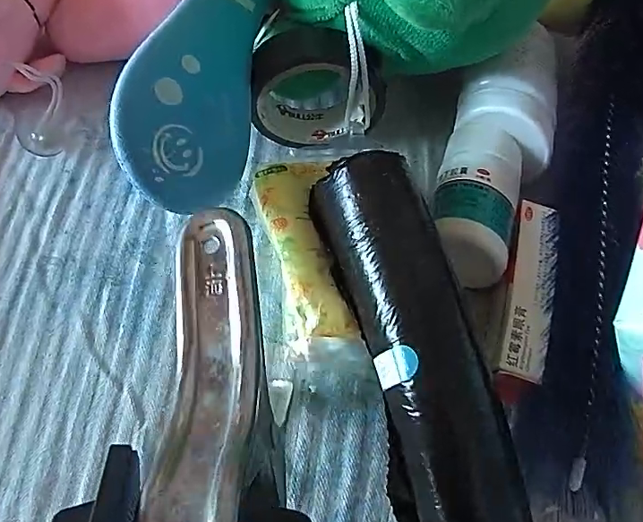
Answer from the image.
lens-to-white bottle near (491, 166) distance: 204 mm
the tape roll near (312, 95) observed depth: 213 mm
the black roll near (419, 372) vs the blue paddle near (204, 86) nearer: The black roll
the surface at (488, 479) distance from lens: 147 mm
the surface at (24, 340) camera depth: 183 mm
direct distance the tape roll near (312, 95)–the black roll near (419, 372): 117 mm
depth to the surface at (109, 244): 207 mm
